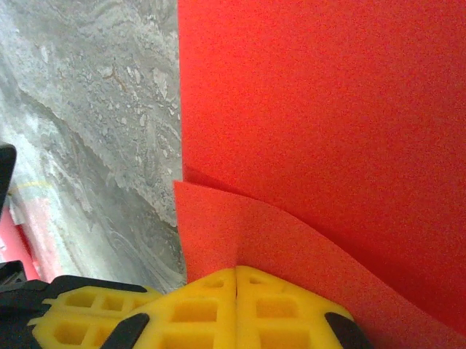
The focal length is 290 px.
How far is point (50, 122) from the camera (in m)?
0.20
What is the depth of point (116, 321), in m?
0.10
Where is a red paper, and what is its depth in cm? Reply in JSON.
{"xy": [222, 225], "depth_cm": 9.3}
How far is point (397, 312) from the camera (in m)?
0.06
